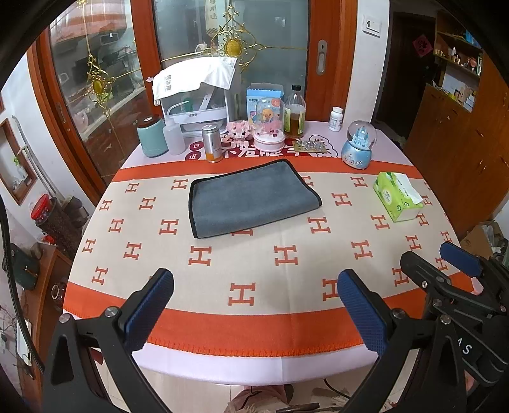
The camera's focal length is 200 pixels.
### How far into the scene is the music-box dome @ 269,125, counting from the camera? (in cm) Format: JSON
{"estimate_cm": 58.1}

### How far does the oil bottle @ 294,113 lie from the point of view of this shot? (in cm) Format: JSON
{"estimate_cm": 59.2}

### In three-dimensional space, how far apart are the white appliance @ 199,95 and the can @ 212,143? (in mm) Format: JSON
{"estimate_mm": 224}

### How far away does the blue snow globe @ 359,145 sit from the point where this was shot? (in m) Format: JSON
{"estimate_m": 0.515}

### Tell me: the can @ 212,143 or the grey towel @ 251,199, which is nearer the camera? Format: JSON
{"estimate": "grey towel"}

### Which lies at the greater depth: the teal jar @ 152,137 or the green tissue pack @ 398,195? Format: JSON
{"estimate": "teal jar"}

